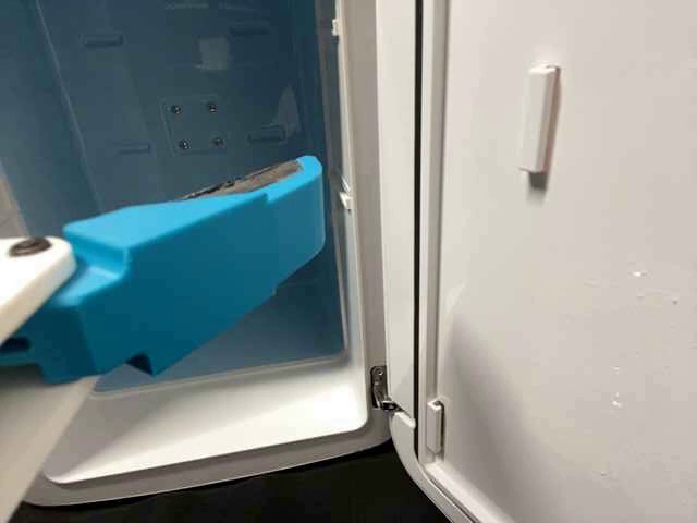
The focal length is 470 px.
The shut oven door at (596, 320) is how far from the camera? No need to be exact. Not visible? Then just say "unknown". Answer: unknown
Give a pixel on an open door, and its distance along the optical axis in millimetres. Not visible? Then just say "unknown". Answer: (567, 271), 173mm
